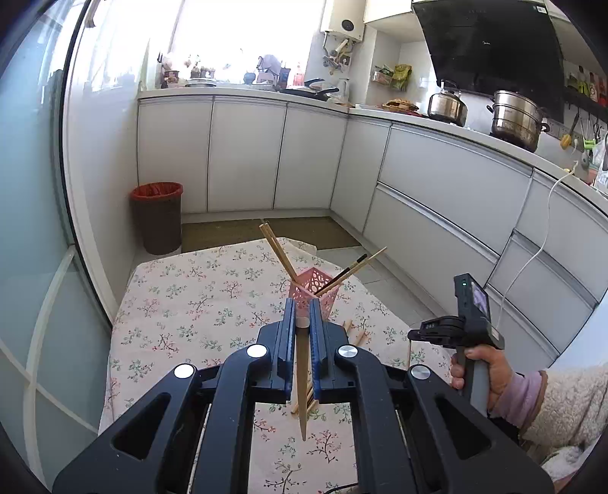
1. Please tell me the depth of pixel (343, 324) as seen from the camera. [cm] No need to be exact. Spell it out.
forty-seven centimetres
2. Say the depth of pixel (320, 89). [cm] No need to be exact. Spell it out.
one hundred twenty-four centimetres
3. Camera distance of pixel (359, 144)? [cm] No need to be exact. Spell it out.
one hundred twenty centimetres
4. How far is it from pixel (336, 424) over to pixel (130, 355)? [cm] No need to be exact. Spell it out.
thirty-seven centimetres
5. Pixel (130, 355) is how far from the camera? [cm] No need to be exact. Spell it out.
thirty centimetres
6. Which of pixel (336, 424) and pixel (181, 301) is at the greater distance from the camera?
pixel (181, 301)
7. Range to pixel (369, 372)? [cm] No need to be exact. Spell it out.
six centimetres
